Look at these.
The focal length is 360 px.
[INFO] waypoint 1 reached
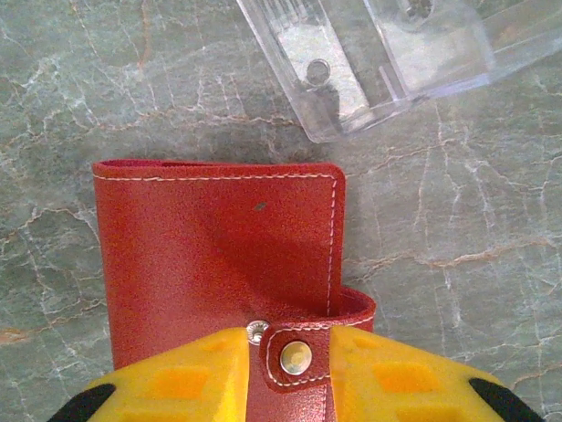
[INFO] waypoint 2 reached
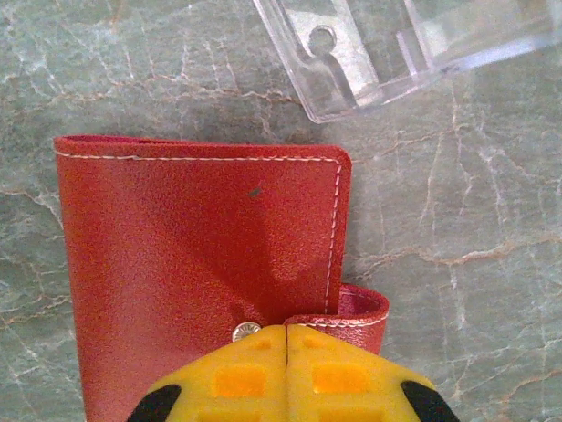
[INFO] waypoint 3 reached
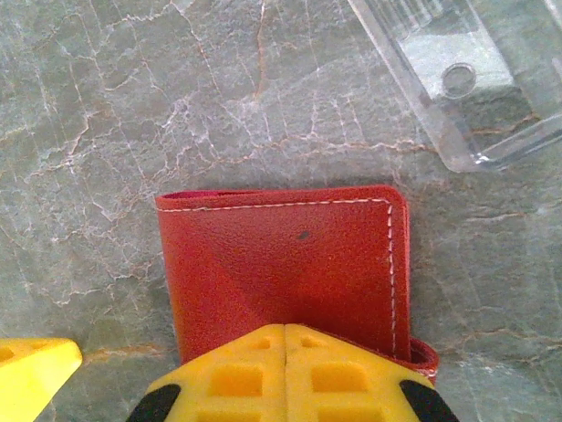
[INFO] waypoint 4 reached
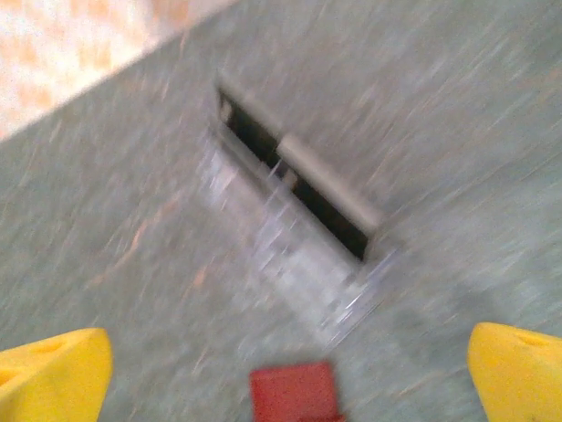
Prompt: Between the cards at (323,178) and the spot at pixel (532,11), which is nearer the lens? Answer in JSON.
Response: {"value": "cards at (323,178)"}

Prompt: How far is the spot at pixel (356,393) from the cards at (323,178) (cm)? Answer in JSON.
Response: {"value_cm": 18.5}

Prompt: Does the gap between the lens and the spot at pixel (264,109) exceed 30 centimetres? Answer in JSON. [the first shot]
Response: {"value": false}

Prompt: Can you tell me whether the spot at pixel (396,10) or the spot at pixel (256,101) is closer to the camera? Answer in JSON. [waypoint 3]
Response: {"value": "spot at pixel (396,10)"}

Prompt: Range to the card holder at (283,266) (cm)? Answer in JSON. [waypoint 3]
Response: {"value_cm": 9.5}

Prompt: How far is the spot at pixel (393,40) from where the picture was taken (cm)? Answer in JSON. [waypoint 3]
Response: {"value_cm": 8.7}

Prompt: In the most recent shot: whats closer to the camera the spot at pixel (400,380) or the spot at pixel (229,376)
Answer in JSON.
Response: {"value": "spot at pixel (400,380)"}

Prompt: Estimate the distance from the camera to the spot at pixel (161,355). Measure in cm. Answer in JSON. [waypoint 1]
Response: {"value_cm": 7.5}

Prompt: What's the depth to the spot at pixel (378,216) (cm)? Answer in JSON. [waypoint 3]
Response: {"value_cm": 8.6}

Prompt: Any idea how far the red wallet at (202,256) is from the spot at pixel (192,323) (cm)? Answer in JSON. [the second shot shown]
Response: {"value_cm": 2.0}

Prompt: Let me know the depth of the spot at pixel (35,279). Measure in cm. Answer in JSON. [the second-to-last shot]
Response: {"value_cm": 17.7}

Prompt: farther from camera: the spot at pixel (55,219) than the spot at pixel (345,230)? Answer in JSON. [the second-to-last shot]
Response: {"value": true}

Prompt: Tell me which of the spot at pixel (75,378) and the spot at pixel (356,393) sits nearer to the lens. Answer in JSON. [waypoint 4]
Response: {"value": "spot at pixel (75,378)"}

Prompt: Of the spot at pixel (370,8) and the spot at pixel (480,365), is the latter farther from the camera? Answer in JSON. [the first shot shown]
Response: {"value": true}

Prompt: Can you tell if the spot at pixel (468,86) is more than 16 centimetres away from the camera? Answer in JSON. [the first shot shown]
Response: {"value": false}

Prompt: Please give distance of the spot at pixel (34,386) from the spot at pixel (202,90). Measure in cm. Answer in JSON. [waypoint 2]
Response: {"value_cm": 11.5}

